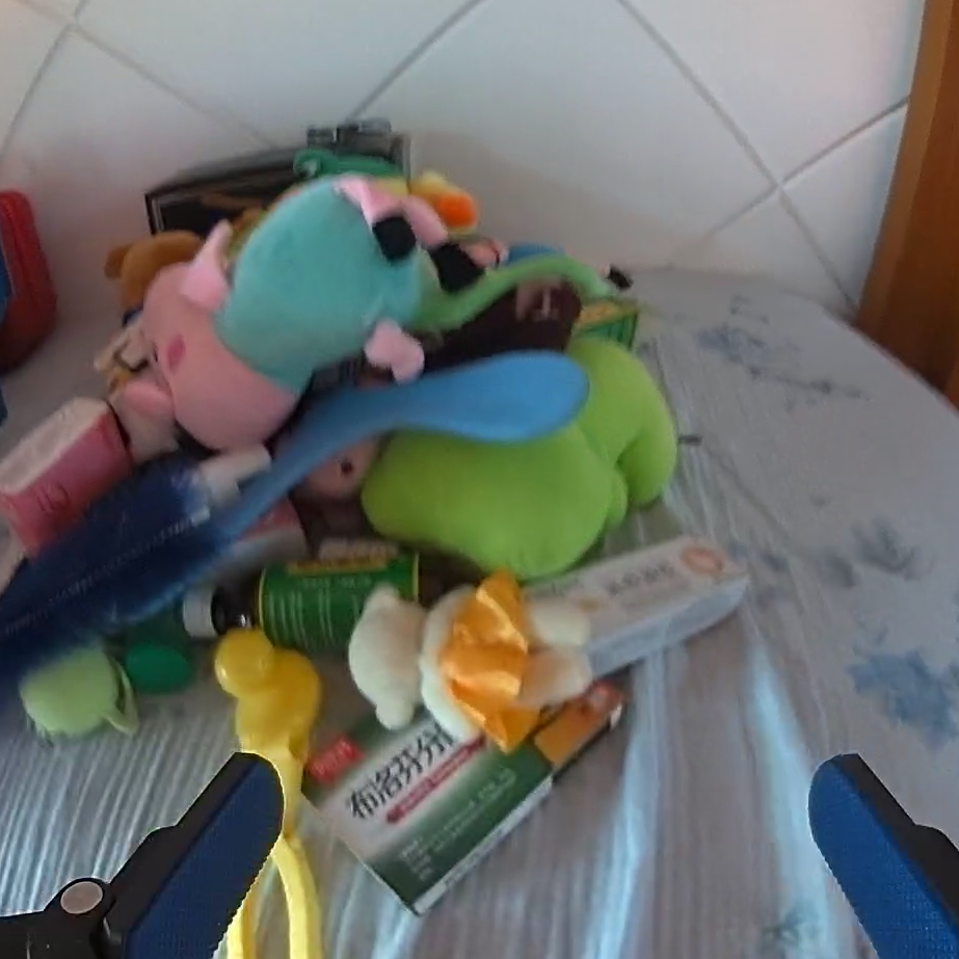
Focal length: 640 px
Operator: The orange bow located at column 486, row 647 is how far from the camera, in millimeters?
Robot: About 248 millimeters
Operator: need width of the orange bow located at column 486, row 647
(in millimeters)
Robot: About 35 millimeters
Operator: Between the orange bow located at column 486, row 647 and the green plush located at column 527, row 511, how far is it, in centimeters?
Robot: About 7.0 centimeters
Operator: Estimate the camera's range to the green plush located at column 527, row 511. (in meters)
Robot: About 0.286 meters
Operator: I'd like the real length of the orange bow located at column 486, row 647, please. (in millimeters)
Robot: About 63 millimeters
